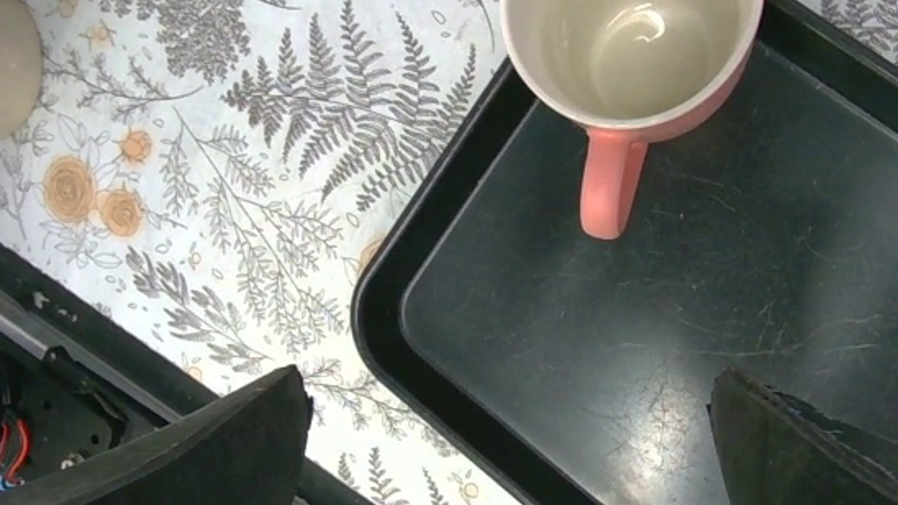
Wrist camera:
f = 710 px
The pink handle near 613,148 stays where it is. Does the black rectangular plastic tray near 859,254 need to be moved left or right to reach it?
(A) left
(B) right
(A)
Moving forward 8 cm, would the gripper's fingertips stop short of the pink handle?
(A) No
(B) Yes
(B)
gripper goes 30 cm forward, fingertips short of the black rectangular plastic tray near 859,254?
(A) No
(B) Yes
(A)
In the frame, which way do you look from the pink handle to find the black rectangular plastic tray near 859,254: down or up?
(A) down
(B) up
(A)
